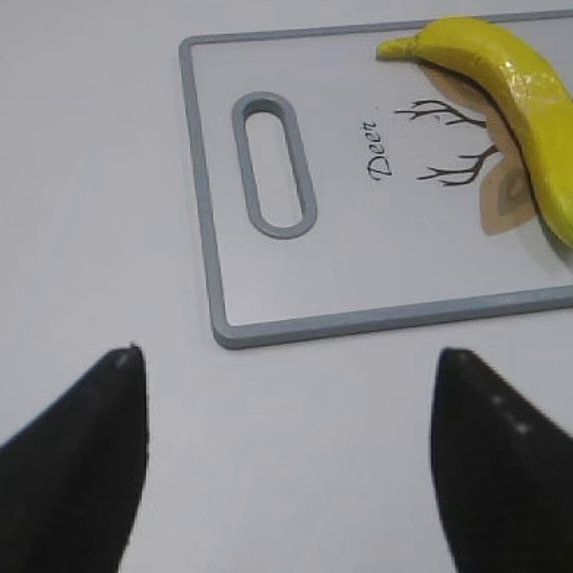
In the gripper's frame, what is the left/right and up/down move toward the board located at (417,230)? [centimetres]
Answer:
7.6 right, 8.0 down
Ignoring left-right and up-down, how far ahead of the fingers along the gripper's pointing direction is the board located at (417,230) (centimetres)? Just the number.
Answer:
27.7
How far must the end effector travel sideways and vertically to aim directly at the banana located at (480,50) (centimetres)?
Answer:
12.3 right, 1.0 up
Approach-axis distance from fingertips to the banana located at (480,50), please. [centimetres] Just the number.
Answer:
35.6
